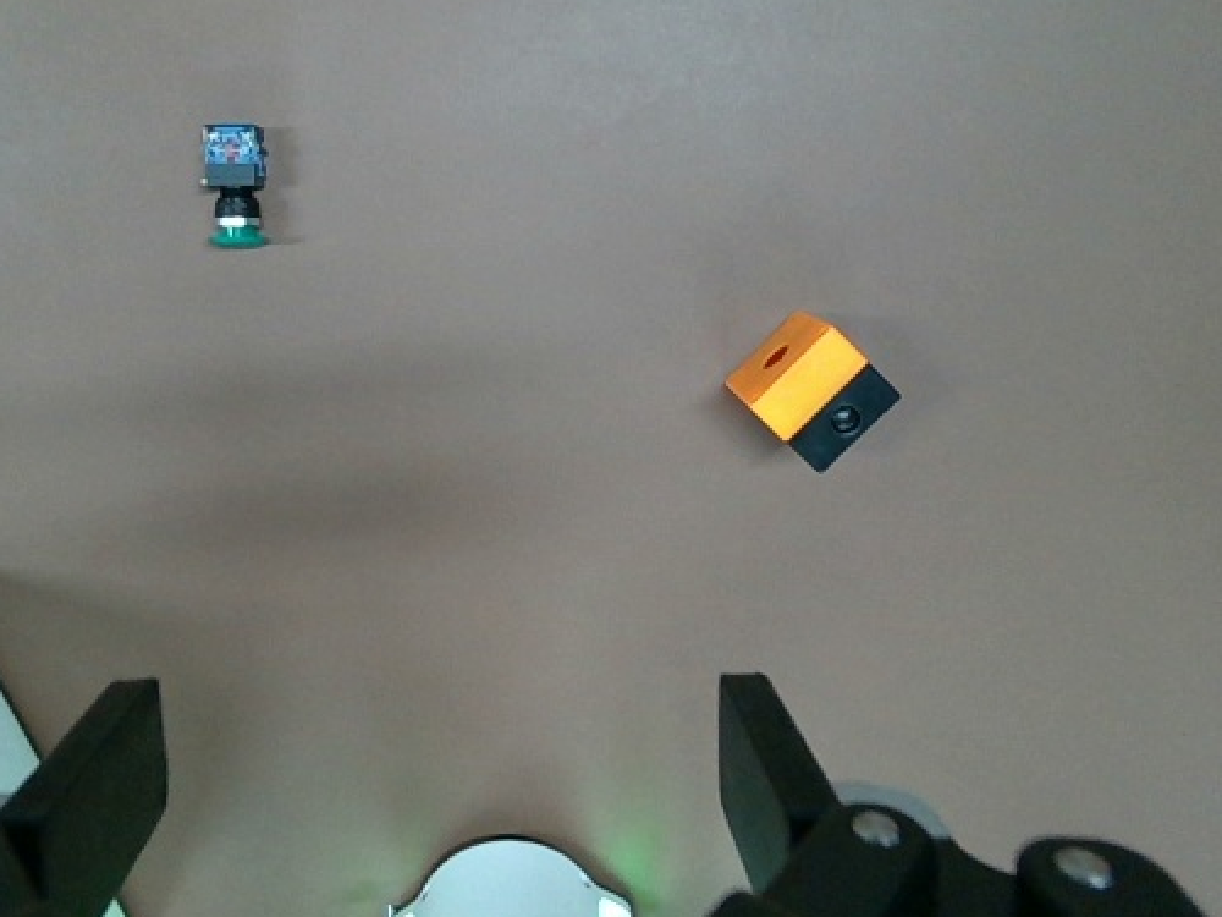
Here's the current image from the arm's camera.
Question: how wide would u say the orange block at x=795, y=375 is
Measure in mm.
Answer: 72

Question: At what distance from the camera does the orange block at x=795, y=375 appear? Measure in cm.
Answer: 58.6

